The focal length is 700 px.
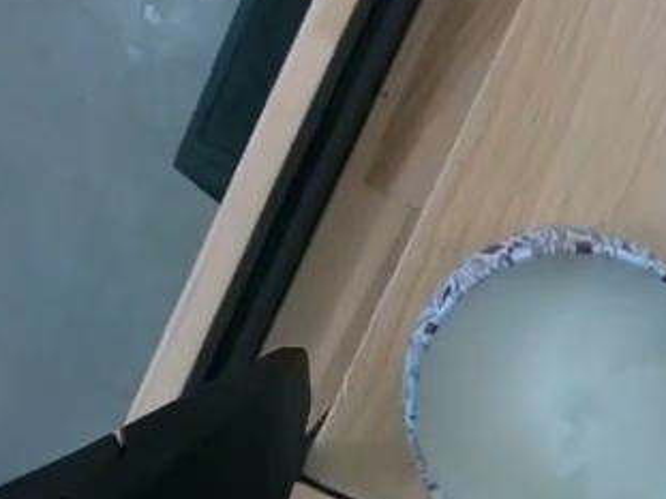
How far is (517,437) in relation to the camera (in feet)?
0.421

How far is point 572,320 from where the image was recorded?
12.6 centimetres

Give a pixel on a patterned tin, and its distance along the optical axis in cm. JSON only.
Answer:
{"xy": [568, 397], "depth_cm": 12.7}

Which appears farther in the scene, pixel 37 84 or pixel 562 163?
pixel 37 84

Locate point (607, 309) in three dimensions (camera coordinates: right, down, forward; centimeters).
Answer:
(5.1, 1.1, 12.4)

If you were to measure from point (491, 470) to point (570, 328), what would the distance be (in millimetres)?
31

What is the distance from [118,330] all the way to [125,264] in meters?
0.110

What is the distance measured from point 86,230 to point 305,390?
1.217 m

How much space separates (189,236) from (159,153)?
0.148 meters

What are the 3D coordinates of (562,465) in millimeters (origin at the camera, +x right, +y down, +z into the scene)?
(43, 41, 126)

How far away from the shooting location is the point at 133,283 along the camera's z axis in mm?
1232

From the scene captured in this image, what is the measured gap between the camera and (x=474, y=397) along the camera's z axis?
0.130 m

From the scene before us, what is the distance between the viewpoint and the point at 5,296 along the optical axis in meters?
1.296

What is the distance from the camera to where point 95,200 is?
49.36 inches

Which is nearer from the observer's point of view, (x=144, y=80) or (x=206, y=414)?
(x=206, y=414)

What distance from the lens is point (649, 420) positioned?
12.1cm

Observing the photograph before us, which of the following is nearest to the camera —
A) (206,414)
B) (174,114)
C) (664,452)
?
(206,414)

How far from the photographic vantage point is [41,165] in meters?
1.280
